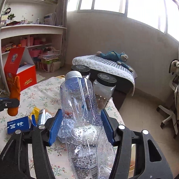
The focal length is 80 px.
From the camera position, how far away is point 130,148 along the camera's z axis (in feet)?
0.153

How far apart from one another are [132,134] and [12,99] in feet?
0.642

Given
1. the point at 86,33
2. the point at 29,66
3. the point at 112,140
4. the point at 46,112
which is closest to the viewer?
the point at 112,140

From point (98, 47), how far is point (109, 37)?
235 mm

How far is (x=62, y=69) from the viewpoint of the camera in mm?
1387

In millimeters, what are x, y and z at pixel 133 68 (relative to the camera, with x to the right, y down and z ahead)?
(632, -290, 1062)

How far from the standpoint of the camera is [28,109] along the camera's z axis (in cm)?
31.6

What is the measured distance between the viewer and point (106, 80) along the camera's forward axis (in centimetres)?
34.7

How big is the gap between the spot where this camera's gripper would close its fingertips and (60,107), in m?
0.285

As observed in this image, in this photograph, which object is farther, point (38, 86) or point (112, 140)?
point (38, 86)

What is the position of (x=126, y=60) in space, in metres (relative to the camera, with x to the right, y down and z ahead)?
(0.415, -0.320, 0.848)

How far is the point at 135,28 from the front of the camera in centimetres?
79.1

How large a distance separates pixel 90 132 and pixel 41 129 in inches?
2.29

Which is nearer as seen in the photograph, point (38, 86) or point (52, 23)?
point (38, 86)

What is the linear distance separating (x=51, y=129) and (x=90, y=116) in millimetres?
52

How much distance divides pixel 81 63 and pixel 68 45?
2.732 feet

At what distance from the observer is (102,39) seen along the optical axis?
1.057 metres

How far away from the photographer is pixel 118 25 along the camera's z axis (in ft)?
2.850

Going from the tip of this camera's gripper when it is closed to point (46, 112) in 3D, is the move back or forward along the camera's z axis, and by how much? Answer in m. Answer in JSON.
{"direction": "forward", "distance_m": 0.146}

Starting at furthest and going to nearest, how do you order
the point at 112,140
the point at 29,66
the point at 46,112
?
the point at 29,66 → the point at 46,112 → the point at 112,140

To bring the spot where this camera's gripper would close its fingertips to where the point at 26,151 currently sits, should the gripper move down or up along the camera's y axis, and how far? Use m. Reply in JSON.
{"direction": "down", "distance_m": 0.018}

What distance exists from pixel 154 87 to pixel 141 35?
30.19 inches

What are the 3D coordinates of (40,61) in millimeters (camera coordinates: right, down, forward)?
(-793, -469, 1178)

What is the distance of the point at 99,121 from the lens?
0.107m

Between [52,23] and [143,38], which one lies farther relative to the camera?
[52,23]

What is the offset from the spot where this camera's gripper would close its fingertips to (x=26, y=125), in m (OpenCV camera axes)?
(-0.193, 0.081, 0.075)

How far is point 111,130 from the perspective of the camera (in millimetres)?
72
